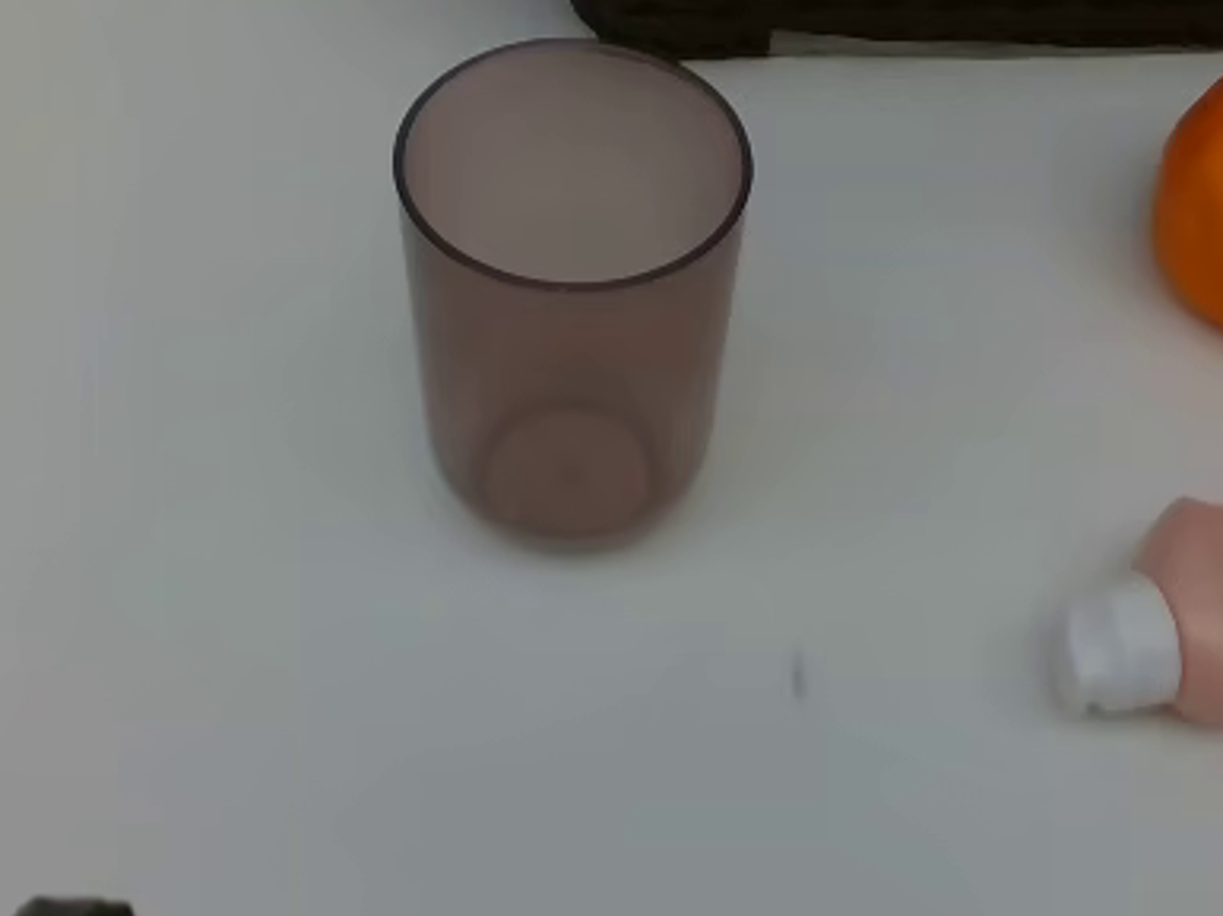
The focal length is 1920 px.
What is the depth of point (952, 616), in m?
0.435
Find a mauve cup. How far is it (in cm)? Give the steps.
Location: (571, 169)
Endpoints: (573, 42), (573, 543)
Apparent span = 543 - 42 = 501 px
Actual span ~ 10.9 cm
Depth = focal length * actual span / apparent span = 1920 * 10.9 / 501 = 41.8 cm
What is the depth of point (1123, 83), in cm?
53.7
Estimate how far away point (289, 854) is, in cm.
39.9
